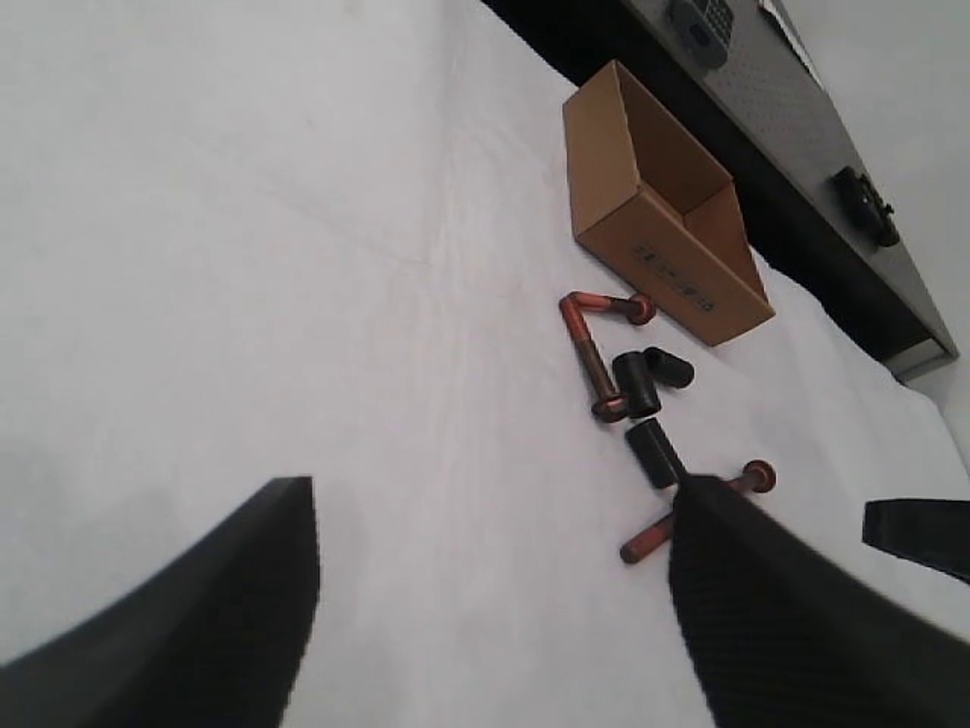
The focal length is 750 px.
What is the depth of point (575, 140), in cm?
52.8
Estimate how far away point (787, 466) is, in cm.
53.6
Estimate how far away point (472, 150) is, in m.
0.43
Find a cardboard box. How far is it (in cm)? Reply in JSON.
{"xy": [658, 163], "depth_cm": 59.7}
